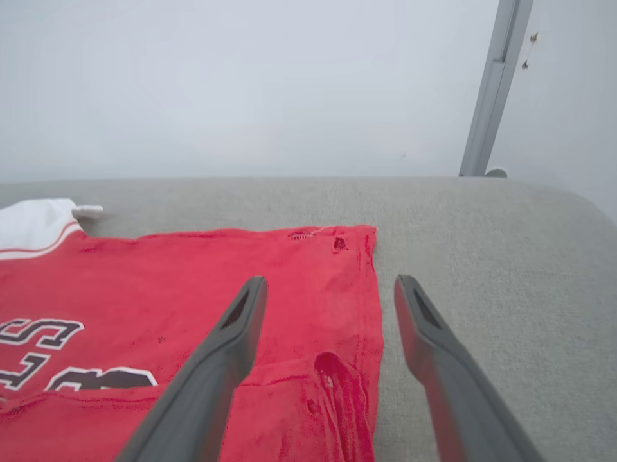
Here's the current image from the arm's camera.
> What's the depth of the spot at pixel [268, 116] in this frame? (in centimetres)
54.5 centimetres
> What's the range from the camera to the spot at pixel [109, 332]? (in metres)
0.243 metres
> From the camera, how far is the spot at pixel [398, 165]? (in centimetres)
57.8 centimetres
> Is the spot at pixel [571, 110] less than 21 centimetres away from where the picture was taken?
No
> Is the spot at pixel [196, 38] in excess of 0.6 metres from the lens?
No
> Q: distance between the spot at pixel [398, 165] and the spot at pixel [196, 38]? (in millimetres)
390 millimetres
